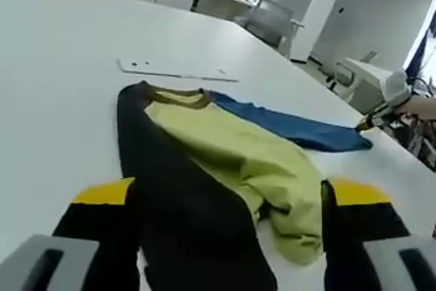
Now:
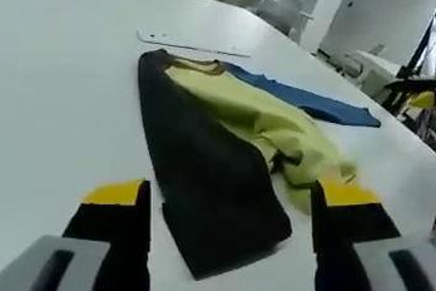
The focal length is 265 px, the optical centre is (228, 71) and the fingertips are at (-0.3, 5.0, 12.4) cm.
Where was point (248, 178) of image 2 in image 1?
[232, 234]
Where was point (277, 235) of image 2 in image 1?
out of view
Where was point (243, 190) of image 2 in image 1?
[227, 243]
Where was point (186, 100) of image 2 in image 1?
[166, 144]
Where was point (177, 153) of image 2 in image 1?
[157, 201]
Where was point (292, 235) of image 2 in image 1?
out of view
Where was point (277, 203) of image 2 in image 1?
[262, 258]
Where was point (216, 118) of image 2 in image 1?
[198, 163]
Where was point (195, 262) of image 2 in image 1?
out of view
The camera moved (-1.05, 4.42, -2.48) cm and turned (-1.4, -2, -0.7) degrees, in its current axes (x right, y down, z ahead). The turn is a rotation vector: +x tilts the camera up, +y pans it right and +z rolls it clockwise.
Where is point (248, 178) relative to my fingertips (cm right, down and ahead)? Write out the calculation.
Match in image 1: (232, 234)
Lens distortion: too large to triangulate
Depth by eye: about 24.9 cm
Right of the camera: about 2.0 cm
Down from the camera: about 10.7 cm
Offset = (right, down, depth) - fingertips = (2.0, 10.7, 24.9) - (-0.3, 5.0, 12.4) = (2.3, 5.7, 12.5) cm
Between the fingers? no
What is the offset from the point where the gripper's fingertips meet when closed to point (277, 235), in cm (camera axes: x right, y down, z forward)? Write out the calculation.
Match in image 1: out of view, so can't triangulate
Depth by eye: about 20.1 cm
Right of the camera: about 4.4 cm
Down from the camera: about 14.6 cm
Offset = (right, down, depth) - fingertips = (4.4, 14.6, 20.1) - (-0.3, 5.0, 12.4) = (4.7, 9.6, 7.7) cm
Between the fingers? no
